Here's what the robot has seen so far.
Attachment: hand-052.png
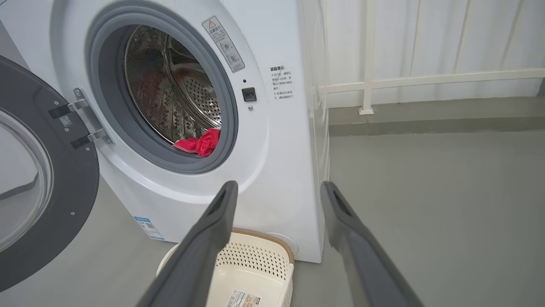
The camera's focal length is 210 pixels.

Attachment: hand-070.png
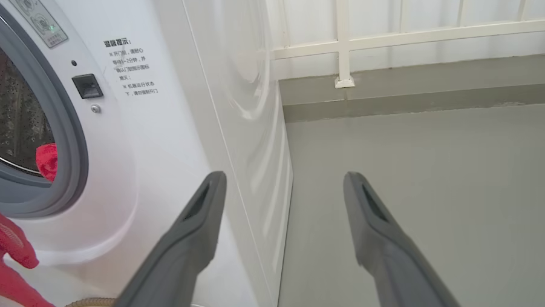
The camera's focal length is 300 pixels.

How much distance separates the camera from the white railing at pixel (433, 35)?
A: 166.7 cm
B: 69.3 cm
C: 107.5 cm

C

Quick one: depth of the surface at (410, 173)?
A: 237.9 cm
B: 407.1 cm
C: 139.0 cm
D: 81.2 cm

D

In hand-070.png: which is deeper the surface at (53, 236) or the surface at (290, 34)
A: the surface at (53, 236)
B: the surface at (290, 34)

B

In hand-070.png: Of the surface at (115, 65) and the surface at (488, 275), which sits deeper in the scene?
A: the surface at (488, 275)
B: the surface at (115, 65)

A

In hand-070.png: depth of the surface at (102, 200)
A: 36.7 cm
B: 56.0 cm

A

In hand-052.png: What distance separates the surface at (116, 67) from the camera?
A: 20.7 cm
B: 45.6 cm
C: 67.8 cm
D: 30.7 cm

B

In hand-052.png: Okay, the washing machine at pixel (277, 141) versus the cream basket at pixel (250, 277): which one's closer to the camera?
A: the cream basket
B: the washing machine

B

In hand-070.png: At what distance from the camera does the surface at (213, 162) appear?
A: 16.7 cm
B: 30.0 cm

B

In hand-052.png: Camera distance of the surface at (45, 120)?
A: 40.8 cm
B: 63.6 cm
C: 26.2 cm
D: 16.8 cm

A

